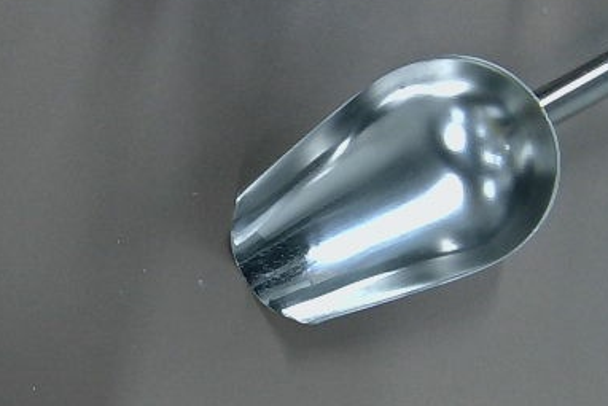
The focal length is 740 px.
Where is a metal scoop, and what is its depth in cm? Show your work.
Location: (401, 191)
Endpoints: (443, 57), (512, 254)
Size in pixels = sqrt((512 - 443)^2 + (254 - 57)^2) = 209 px
True size: about 9.3 cm
Distance = focal length * true size / size in pixels = 740 * 9.3 / 209 = 32.9 cm
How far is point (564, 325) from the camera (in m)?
0.358
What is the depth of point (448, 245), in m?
0.338
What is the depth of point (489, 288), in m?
0.359
